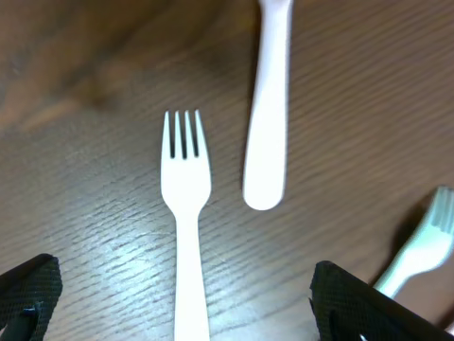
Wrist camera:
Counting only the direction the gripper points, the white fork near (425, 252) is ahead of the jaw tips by 7.2 cm.
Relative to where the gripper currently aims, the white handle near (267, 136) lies 4.3 cm to the right and 2.0 cm up.
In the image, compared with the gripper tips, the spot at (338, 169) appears higher.
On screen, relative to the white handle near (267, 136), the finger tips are lower.
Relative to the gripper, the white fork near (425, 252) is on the right.
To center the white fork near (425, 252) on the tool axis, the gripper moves 14.2 cm to the right and 4.8 cm down.
